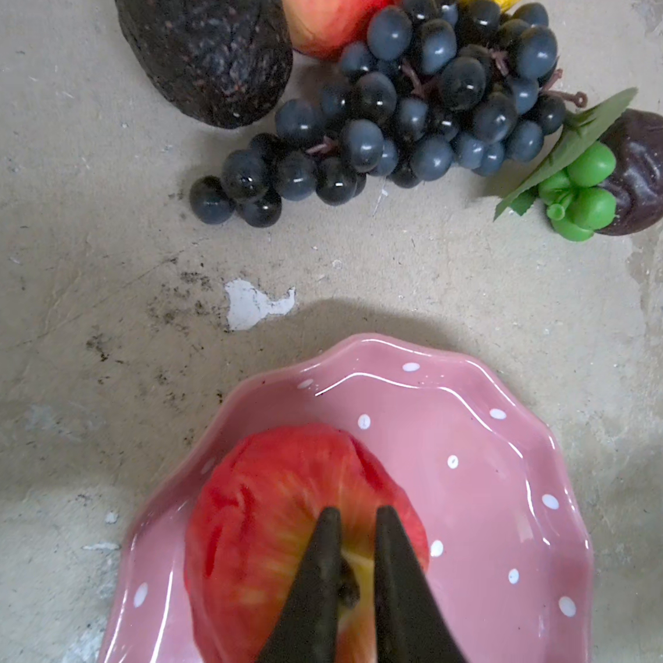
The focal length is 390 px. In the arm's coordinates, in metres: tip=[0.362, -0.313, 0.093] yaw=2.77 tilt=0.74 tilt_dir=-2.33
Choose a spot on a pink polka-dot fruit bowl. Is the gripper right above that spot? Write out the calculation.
Pink polka-dot fruit bowl: pixel (470, 453)
Where the gripper would land: (357, 531)
Offset right in the image ≈ 0.078 m
Offset up in the image ≈ 0.007 m
Image right, in the arm's axes = (cos(yaw), sin(yaw)) = (cos(2.77), sin(2.77)) = (-0.932, 0.363)
Image up, in the arm's axes = (-sin(yaw), cos(yaw)) = (-0.363, -0.932)
Move = offset right × image right + offset up × image up = 0.078 × (-0.932, 0.363) + 0.007 × (-0.363, -0.932) = (-0.075, 0.022) m
Goal = tip + move = (0.362, -0.313) + (-0.075, 0.022) = (0.287, -0.291) m
Distance to move = √((-0.075)² + 0.022²) = 0.078 m
Lined up (within 0.02 m)? 0.078 ≥ 0.02, so no
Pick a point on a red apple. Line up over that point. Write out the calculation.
Red apple: pixel (291, 472)
Where the gripper would land: (357, 531)
Offset right in the image ≈ -0.015 m
Offset up in the image ≈ 0.012 m
Image right, in the arm's axes = (cos(yaw), sin(yaw)) = (cos(2.77), sin(2.77)) = (-0.932, 0.363)
Image up, in the arm's axes = (-sin(yaw), cos(yaw)) = (-0.363, -0.932)
Move = offset right × image right + offset up × image up = -0.015 × (-0.932, 0.363) + 0.012 × (-0.363, -0.932) = (0.010, -0.017) m
Goal = tip + move = (0.362, -0.313) + (0.010, -0.017) = (0.372, -0.330) m
Distance to move = √(0.010² + (-0.017)²) = 0.01972 m
Lined up to begin with (within 0.02 m)? 0.01972 < 0.02, so yes
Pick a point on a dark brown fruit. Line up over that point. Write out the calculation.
Dark brown fruit: pixel (202, 18)
Where the gripper would land: (357, 531)
Offset right in the image ≈ -0.047 m
Offset up in the image ≈ 0.142 m
Image right, in the arm's axes = (cos(yaw), sin(yaw)) = (cos(2.77), sin(2.77)) = (-0.932, 0.363)
Image up, in the arm's axes = (-sin(yaw), cos(yaw)) = (-0.363, -0.932)
Move = offset right × image right + offset up × image up = -0.047 × (-0.932, 0.363) + 0.142 × (-0.363, -0.932) = (-0.008, -0.149) m
Goal = tip + move = (0.362, -0.313) + (-0.008, -0.149) = (0.354, -0.462) m
Distance to move = √((-0.008)² + (-0.149)²) = 0.149 m
Lined up to begin with (within 0.02 m)? 0.149 ≥ 0.02, so no
